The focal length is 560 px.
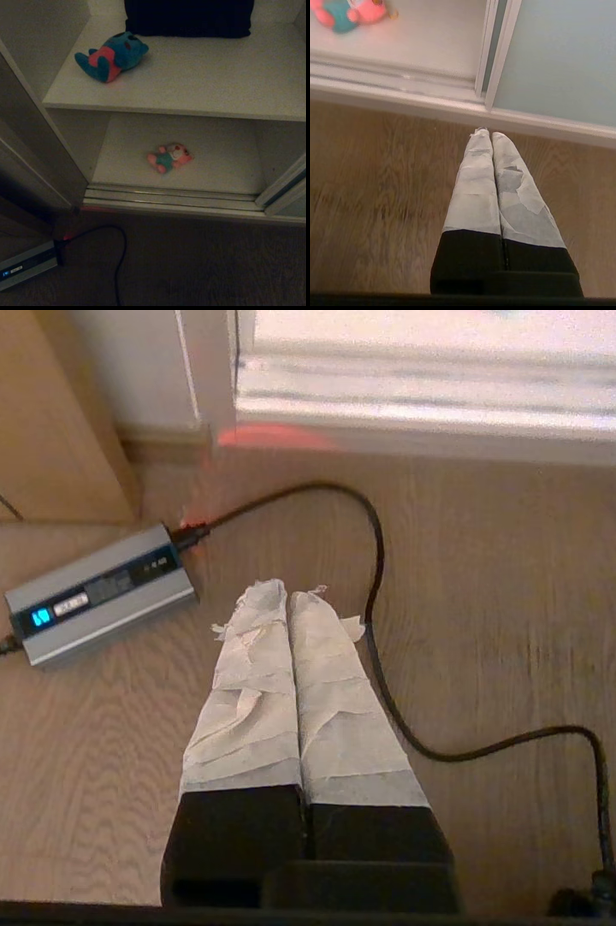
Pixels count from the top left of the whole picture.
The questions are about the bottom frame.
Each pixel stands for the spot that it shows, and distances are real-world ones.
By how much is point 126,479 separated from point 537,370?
0.529 meters

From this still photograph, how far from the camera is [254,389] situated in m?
0.702

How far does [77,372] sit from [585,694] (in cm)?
66.3

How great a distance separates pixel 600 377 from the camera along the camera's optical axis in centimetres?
74.6

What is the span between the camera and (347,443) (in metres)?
0.754

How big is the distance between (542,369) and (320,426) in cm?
28.3

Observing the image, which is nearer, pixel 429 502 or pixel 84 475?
pixel 84 475

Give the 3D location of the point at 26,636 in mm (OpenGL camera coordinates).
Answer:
(-332, -21, -613)

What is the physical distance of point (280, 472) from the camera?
751 millimetres

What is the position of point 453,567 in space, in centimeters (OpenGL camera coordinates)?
(18.0, 6.4, -74.1)

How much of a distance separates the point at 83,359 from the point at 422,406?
42.0cm

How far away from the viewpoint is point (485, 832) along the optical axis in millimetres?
668

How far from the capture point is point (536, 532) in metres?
0.763

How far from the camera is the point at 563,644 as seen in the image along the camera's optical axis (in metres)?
0.730

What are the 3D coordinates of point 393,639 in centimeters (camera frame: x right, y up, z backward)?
(10.2, -2.7, -71.1)

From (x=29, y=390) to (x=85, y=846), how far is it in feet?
1.621

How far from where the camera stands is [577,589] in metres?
0.750

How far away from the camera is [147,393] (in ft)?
2.067

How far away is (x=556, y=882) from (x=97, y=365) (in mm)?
767

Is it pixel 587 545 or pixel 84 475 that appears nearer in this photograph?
pixel 84 475
